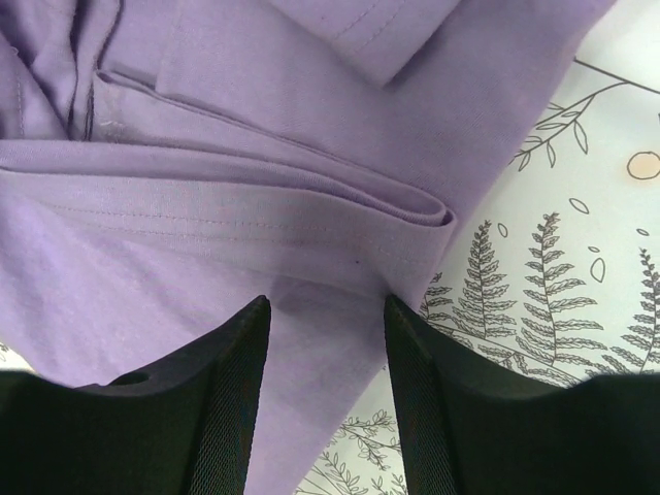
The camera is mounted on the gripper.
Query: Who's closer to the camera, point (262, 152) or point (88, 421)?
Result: Looks like point (88, 421).
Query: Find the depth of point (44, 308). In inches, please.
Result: It's about 7.7 inches away.
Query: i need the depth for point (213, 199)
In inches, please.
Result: 5.5 inches, roughly.
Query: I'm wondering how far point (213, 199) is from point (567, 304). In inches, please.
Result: Approximately 4.9 inches.
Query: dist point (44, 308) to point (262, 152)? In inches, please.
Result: That's roughly 5.7 inches.
